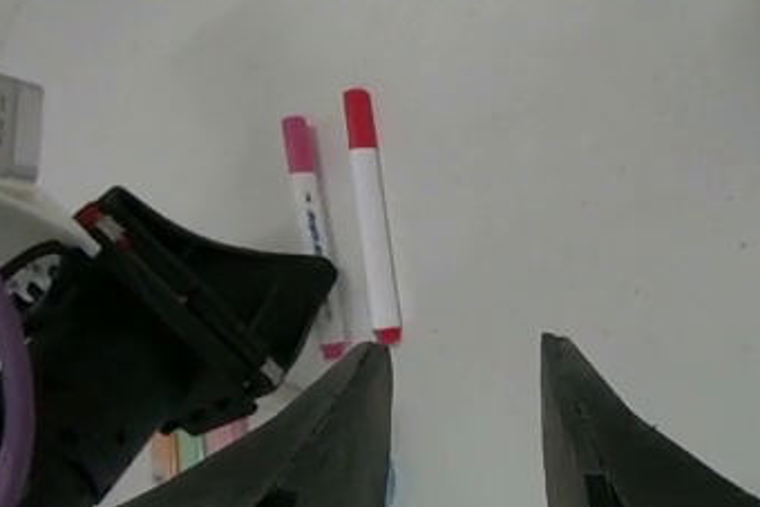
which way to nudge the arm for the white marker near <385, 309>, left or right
left
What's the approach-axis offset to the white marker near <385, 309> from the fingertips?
157 millimetres
